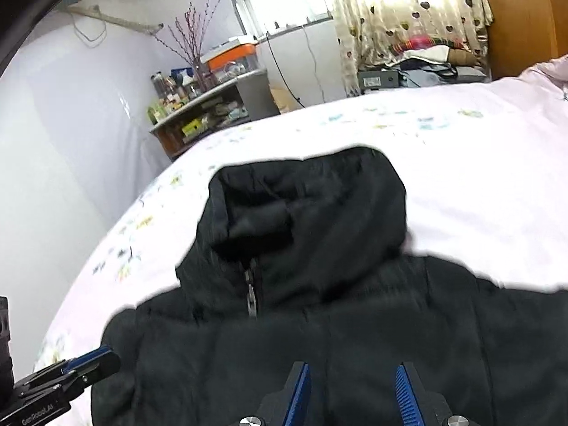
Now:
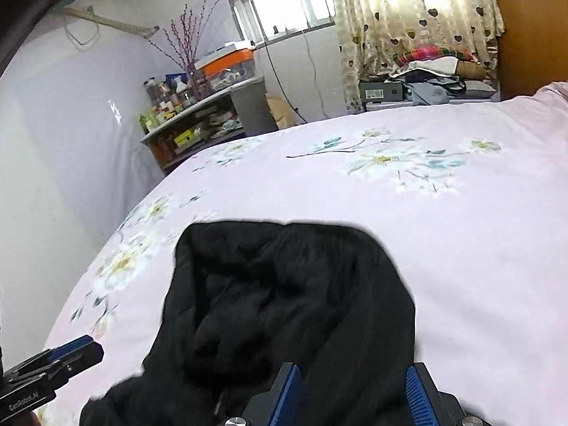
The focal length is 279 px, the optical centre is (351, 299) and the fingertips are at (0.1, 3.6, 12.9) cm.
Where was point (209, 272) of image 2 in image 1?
[236, 204]
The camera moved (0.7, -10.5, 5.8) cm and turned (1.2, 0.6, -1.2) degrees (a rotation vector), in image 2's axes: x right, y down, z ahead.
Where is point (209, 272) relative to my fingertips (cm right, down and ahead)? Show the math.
In image 1: (236, 204)
Lens distortion: too large to triangulate
Depth by eye ~ 30.3 cm
Right of the camera ~ -17.0 cm
Down from the camera ~ -3.1 cm
Offset = (right, down, depth) - fingertips = (-17.0, -3.1, 30.3) - (0.1, 3.6, 12.9) = (-17.1, -6.7, 17.4) cm
Would the fingertips close on that exact spot? no
